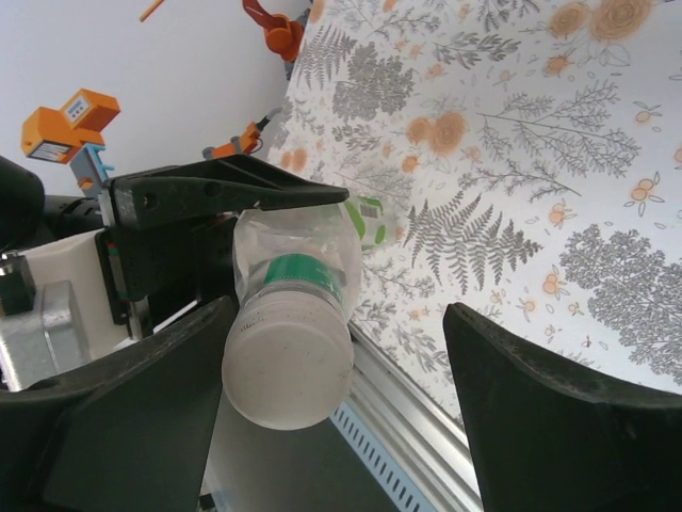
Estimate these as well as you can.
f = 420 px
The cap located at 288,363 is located 0.033 meters from the end effector's fingertips.
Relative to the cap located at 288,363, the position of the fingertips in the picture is higher.
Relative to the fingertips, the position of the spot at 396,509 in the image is lower.
